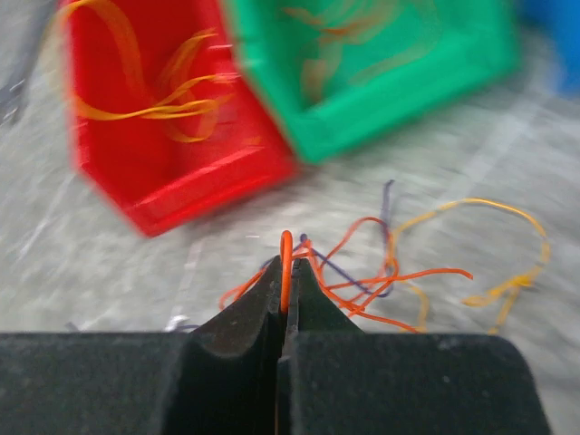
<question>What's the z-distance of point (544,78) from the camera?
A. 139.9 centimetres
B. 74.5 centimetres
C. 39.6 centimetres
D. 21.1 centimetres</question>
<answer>D</answer>
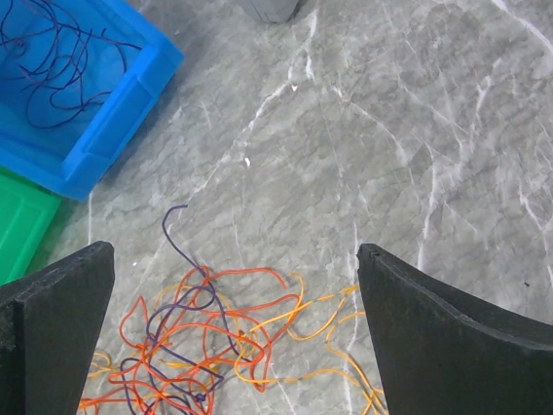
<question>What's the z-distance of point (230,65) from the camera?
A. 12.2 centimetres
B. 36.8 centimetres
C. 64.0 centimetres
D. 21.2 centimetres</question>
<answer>B</answer>
